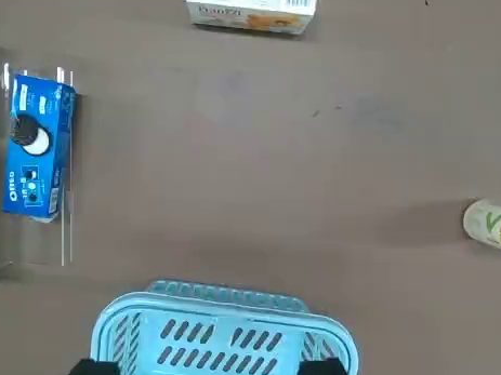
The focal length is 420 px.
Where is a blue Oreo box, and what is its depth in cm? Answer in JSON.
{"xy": [41, 112], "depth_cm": 52.3}
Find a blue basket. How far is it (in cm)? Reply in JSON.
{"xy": [209, 356], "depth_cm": 68.9}
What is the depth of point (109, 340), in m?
0.502
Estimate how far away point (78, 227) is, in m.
0.638
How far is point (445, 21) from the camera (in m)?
0.593
